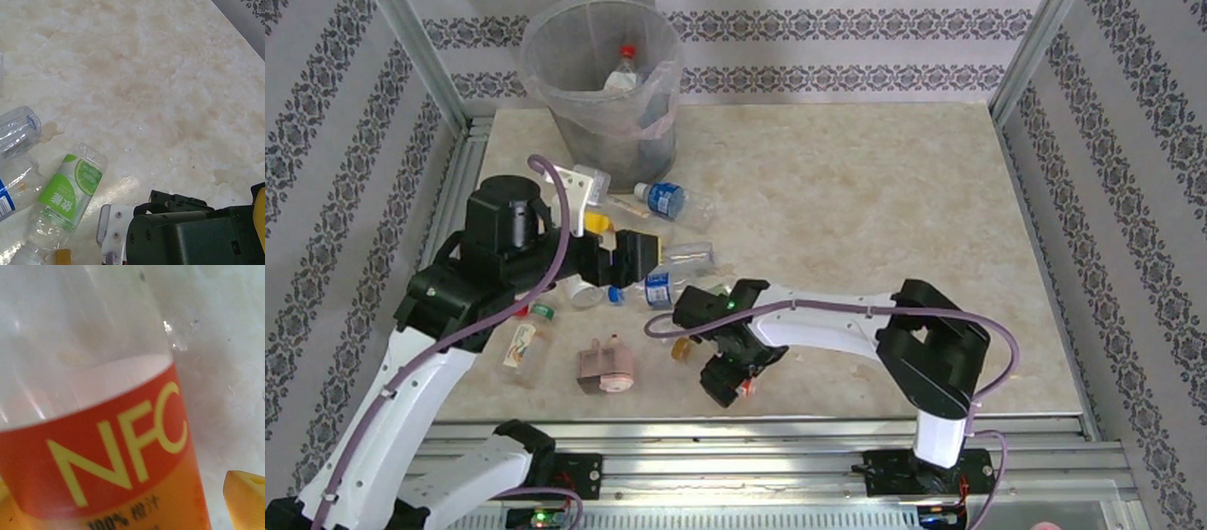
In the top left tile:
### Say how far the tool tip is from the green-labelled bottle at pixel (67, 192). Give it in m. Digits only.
0.279

